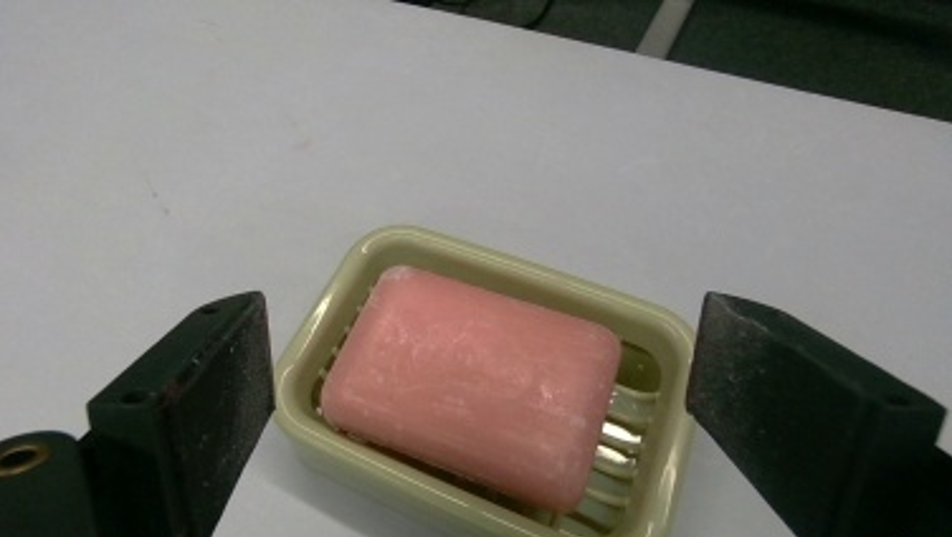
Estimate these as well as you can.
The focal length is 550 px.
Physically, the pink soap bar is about 7 cm in length.
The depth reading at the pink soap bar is 15 cm.
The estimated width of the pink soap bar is 5 cm.
